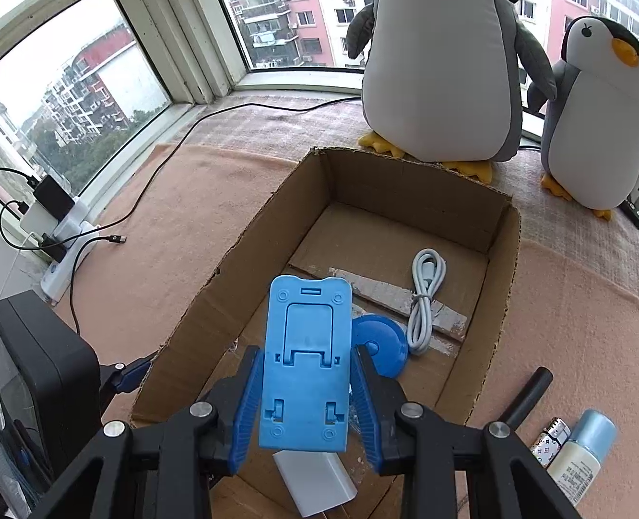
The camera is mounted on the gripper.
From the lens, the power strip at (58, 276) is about 0.28 m away.
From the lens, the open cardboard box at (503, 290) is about 0.15 m away.
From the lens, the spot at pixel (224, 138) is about 0.39 m away.
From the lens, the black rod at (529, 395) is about 0.15 m away.
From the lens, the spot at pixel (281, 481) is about 0.16 m away.
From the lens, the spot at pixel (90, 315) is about 0.26 m away.
